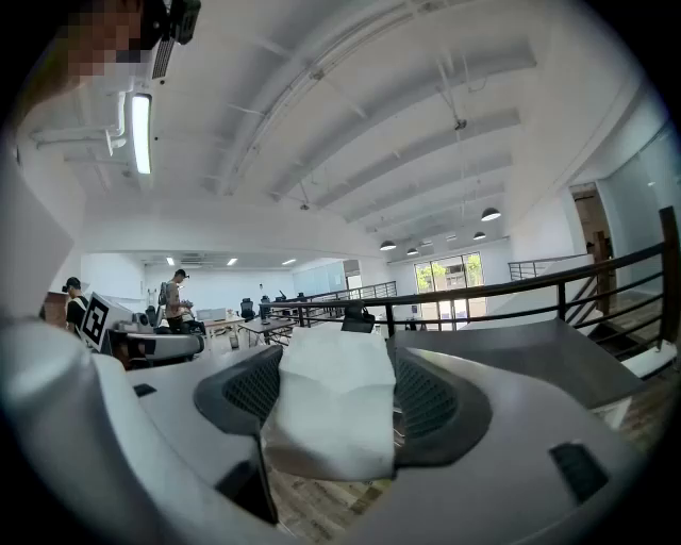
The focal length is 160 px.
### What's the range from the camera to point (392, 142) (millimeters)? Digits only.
2701

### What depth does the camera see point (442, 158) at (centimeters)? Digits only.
304.9

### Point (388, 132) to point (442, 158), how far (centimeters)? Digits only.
165.3

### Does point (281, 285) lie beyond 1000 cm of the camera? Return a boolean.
false

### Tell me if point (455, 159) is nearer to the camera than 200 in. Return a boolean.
true

